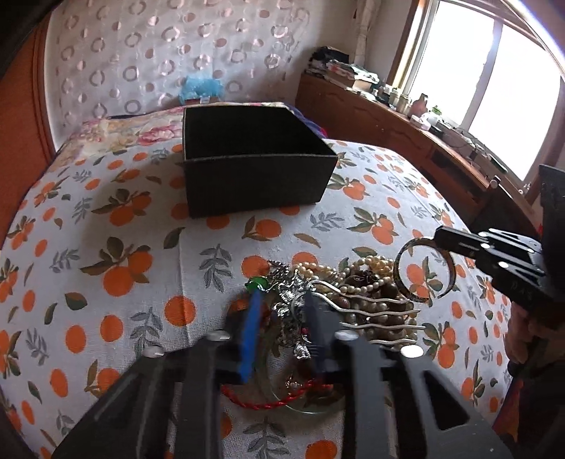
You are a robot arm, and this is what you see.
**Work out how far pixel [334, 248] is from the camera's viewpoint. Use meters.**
It's 0.184 m away.

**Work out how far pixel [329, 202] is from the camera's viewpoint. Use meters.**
It's 0.223 m away.

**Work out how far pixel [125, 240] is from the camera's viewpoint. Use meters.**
It's 0.142 m away.

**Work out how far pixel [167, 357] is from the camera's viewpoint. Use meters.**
It's 0.062 m away.

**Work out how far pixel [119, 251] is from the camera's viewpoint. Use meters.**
It's 0.135 m away.

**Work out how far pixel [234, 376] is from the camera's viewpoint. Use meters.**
It's 0.061 m away.

